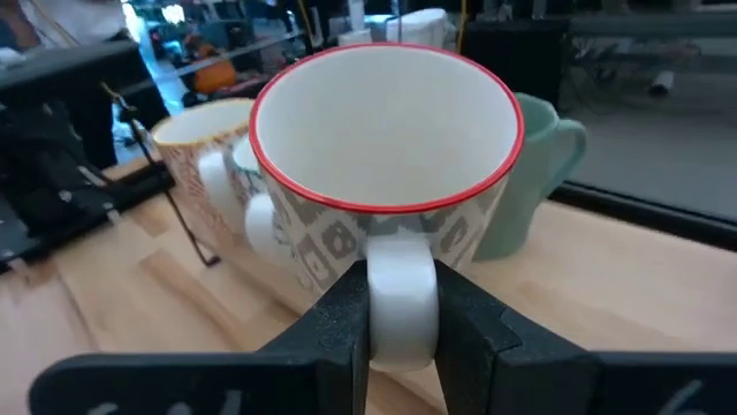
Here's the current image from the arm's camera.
Q1. Estimate the real-world distance between the spot at pixel <471, 156> and the spot at pixel <362, 157>. Roughly is fine. Use a full sentence.
A1. In the real scene, the spot at pixel <471, 156> and the spot at pixel <362, 157> are separated by 4 centimetres, point to point.

Q2. Estimate the real-world distance between the spot at pixel <495, 44> and the spot at pixel <483, 375>. Roughly is fine. Use a full sentence.
A2. In the real scene, the spot at pixel <495, 44> and the spot at pixel <483, 375> are separated by 253 centimetres, point to point.

Q3. Estimate the real-world distance between the spot at pixel <47, 253> and the spot at pixel <405, 228>. Roughly is fine. Use a full sentence.
A3. In the real scene, the spot at pixel <47, 253> and the spot at pixel <405, 228> are separated by 53 centimetres, point to point.

Q4. quick q: the spot at pixel <471, 156> farther from cam than the spot at pixel <483, 375>?
A4. yes

